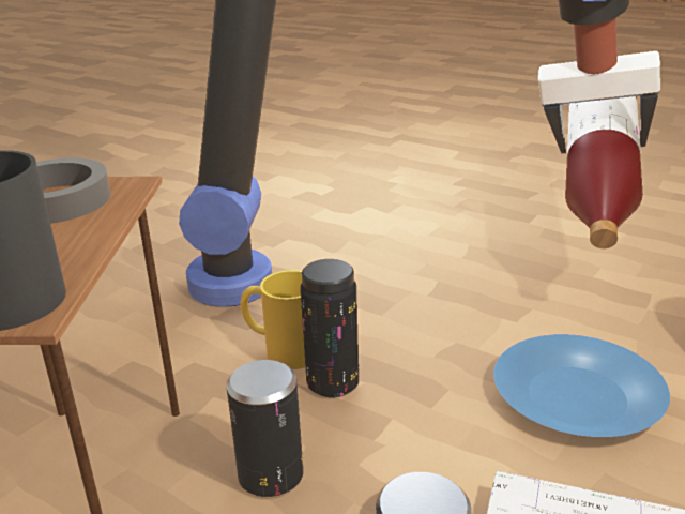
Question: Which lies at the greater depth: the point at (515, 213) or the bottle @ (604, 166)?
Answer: the point at (515, 213)

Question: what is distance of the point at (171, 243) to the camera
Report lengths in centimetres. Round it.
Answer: 124 centimetres

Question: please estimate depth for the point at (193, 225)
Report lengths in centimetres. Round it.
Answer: 101 centimetres

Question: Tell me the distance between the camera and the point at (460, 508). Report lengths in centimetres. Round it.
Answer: 67 centimetres

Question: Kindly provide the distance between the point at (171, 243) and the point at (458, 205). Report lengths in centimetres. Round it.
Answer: 50 centimetres

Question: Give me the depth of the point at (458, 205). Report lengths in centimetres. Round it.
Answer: 134 centimetres

